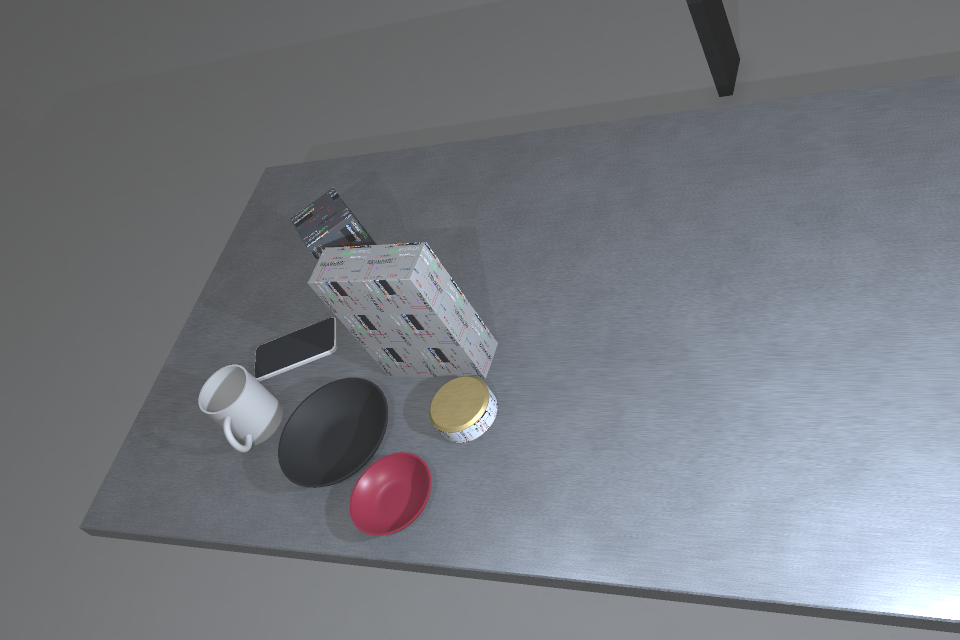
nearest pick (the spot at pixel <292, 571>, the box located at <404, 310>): the box located at <404, 310>
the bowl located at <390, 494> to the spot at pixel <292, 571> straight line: 0.93 metres
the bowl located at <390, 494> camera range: 1.29 metres
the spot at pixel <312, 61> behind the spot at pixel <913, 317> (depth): 2.27 metres
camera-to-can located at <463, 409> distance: 1.28 metres
